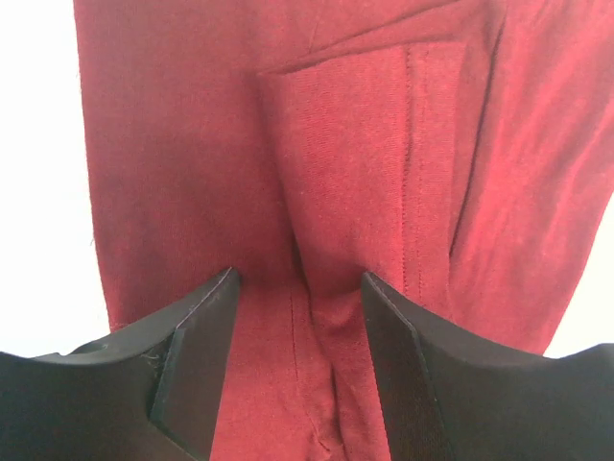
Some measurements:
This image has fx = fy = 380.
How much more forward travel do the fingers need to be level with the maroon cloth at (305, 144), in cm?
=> 2.4 cm forward.
